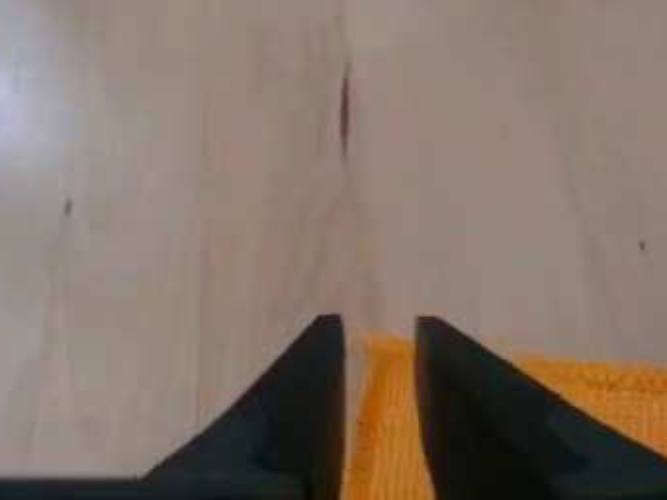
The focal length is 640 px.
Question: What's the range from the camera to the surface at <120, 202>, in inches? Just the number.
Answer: 7.3

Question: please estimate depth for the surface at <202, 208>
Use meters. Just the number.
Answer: 0.177

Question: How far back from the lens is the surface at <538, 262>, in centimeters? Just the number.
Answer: 14.2

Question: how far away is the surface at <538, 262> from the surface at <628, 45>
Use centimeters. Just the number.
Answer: 6.3

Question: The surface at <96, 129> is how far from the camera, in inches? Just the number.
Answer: 8.0

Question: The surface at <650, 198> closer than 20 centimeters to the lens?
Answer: Yep

